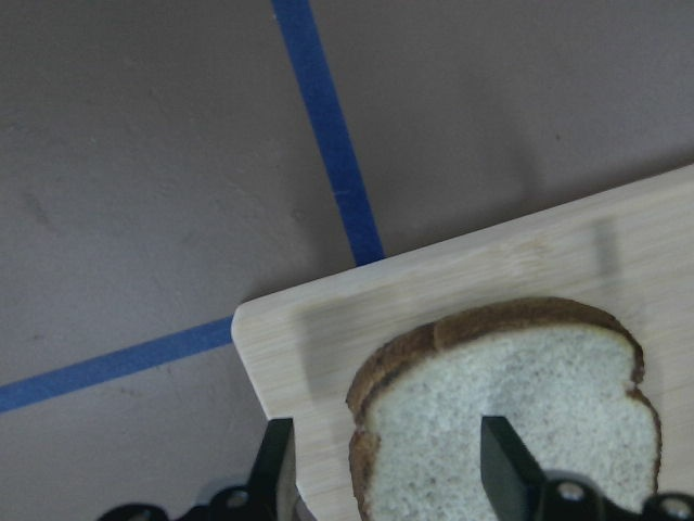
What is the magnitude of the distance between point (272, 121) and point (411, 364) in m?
0.085

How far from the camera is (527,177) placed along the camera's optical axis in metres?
0.162

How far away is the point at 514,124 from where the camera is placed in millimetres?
155

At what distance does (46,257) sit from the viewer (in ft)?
0.523

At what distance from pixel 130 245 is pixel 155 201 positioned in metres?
0.017

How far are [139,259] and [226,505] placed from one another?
87mm

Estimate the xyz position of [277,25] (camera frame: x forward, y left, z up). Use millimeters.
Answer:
(141, 22, 65)

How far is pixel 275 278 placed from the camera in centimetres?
16.7

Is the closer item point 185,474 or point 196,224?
point 196,224

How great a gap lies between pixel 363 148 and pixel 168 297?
81mm

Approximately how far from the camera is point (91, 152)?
0.149 metres

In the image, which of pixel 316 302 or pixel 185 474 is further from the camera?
pixel 185 474

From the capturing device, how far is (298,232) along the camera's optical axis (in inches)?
6.40

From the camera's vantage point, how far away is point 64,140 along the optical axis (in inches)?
5.80

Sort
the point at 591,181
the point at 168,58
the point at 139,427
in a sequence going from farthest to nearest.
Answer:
the point at 139,427, the point at 591,181, the point at 168,58

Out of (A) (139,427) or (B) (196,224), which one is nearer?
(B) (196,224)

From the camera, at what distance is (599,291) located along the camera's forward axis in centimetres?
16.2

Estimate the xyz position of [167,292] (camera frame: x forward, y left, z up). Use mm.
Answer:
(166, 62, -12)

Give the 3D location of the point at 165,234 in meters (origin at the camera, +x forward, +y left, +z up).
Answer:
(0.160, 0.060, 0.007)

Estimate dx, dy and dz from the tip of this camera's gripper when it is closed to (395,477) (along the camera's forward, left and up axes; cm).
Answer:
(1.2, -0.3, -1.5)

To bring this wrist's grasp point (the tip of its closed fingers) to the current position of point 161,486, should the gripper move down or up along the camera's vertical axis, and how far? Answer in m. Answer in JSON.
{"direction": "down", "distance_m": 0.029}

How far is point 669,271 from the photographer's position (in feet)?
0.528

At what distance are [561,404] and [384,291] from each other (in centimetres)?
6.8

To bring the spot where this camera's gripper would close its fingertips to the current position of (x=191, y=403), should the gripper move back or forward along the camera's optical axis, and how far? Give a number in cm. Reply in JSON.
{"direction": "forward", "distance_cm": 2.3}

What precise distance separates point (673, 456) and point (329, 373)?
0.137 m

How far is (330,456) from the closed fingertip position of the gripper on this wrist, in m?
0.028

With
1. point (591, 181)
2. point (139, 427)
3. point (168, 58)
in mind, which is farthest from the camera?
point (139, 427)
